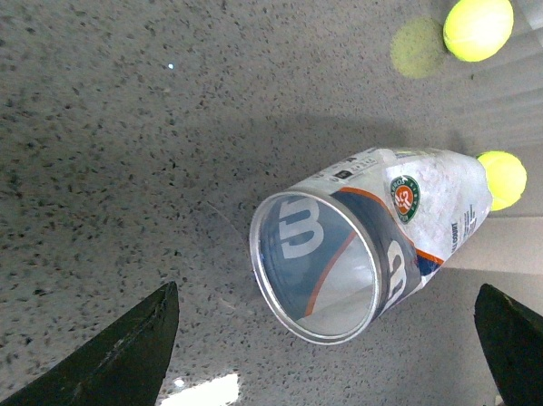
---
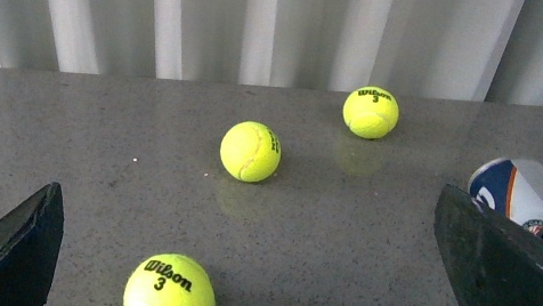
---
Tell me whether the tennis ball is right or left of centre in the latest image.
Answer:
left
